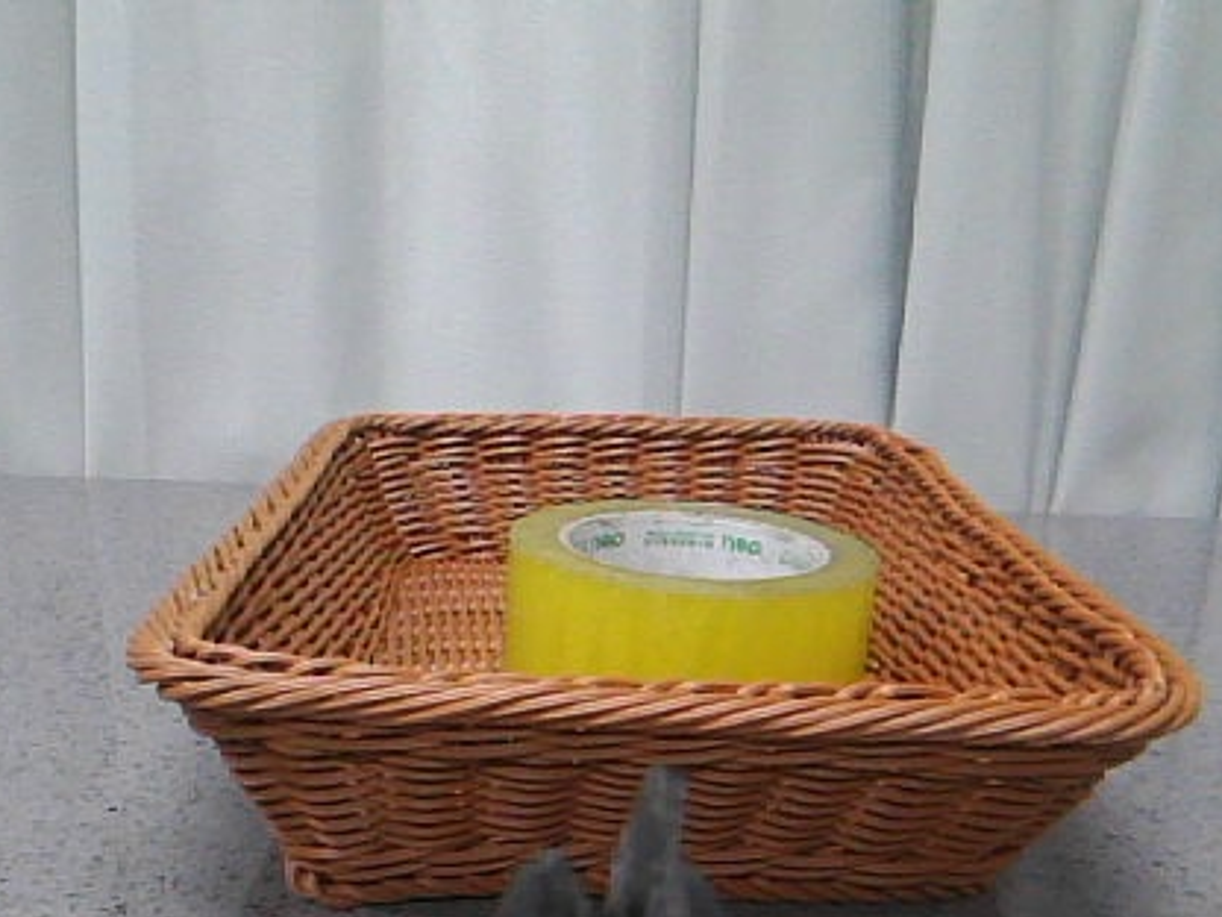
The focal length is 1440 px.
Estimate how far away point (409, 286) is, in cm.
75.7
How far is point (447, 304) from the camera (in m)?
0.760
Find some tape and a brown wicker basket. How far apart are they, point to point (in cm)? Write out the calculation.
Tape: pixel (641, 589), depth ≈ 38.3 cm
Brown wicker basket: pixel (1014, 736), depth ≈ 30.5 cm
Difference in the image plane ≈ 8.5 cm
Depth difference = 38.3 - 30.5 = 7.8 cm
Straight-line distance = sqrt(difference in the image plane^2 + depth difference^2) = sqrt(8.5^2 + 7.8^2) = 11.5 cm
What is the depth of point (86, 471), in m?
0.781
